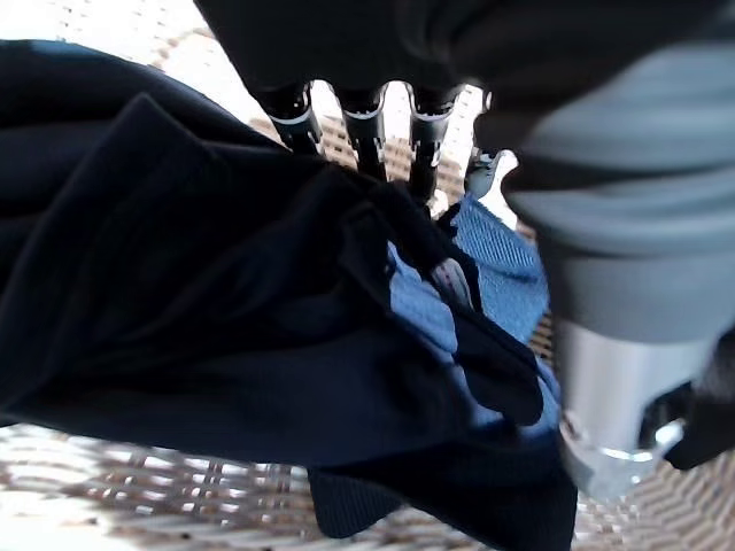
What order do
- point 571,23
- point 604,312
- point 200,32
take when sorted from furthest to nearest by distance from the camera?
point 200,32 → point 604,312 → point 571,23

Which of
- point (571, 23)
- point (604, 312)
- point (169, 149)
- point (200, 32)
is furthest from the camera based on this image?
point (200, 32)

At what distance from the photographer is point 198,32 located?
0.665ft

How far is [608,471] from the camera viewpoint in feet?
0.28

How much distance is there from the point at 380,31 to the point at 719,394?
0.502 ft

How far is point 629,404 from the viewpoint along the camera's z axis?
0.07 metres

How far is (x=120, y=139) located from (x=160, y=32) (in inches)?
5.16

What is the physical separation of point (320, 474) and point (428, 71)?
13.7cm

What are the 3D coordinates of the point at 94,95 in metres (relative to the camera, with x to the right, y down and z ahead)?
(-0.103, -0.073, 0.131)

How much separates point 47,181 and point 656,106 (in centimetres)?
16.9

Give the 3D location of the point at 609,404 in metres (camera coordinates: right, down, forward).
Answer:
(0.050, 0.023, 0.077)

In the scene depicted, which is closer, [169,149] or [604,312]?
[604,312]

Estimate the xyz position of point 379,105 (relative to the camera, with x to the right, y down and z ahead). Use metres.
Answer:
(0.001, -0.062, 0.116)

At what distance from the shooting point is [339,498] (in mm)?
145

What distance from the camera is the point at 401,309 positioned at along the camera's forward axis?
0.433ft

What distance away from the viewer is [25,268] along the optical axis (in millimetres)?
110

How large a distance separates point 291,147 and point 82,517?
17.1 centimetres

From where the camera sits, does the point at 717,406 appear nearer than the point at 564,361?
No

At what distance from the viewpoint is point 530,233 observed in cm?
21.5

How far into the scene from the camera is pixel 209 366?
0.12 meters

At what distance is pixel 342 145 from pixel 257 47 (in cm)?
14.8

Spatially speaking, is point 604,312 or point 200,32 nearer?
point 604,312

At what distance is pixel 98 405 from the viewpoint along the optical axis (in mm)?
115
